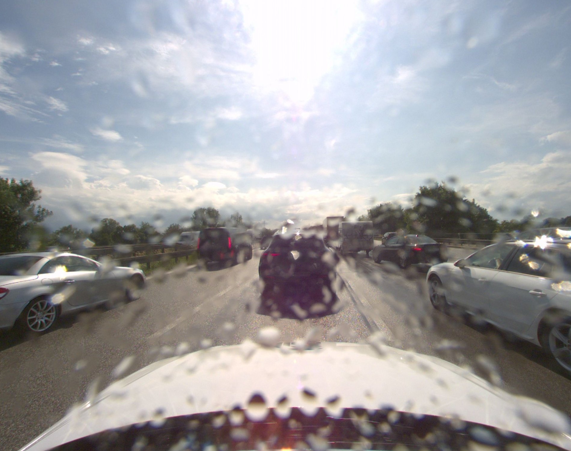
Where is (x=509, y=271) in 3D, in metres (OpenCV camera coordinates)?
(3.03, 0.61, 3.81)

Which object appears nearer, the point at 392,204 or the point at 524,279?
the point at 524,279

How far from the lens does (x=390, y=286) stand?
323 inches

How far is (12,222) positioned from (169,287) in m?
31.9

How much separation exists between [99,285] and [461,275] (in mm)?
6828

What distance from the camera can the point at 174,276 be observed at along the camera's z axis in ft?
36.6

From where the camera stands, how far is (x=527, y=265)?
365 centimetres

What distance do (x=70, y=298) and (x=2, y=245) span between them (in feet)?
113

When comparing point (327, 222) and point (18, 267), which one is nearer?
point (18, 267)

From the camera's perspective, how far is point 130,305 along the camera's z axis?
6649 mm

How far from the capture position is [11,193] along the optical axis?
88.7ft

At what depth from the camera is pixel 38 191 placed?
3505cm

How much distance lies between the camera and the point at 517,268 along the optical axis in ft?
12.1

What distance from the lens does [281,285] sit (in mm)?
6330

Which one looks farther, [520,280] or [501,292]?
[501,292]

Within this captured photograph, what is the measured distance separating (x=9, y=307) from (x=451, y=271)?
694cm

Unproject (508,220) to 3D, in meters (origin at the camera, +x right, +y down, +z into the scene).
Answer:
(28.72, -0.56, 36.36)

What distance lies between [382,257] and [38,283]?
42.5 feet

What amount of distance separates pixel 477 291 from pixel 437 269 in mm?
1281

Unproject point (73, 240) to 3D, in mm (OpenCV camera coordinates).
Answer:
(-50726, 3650, 71138)

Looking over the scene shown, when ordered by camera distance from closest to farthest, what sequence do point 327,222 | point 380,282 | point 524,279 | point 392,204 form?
point 524,279, point 380,282, point 327,222, point 392,204

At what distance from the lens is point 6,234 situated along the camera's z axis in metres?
30.2

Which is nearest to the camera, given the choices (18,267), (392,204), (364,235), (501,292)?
(501,292)
